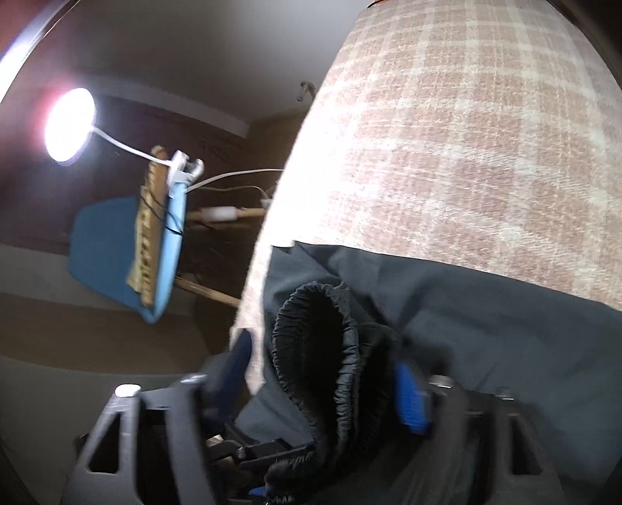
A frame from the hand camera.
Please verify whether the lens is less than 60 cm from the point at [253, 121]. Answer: no
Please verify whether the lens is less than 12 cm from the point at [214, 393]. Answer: yes
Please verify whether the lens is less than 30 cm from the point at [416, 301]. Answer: yes
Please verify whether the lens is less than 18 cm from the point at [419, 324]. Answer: yes
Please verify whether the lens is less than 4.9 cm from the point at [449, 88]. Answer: no
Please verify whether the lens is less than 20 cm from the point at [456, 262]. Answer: yes
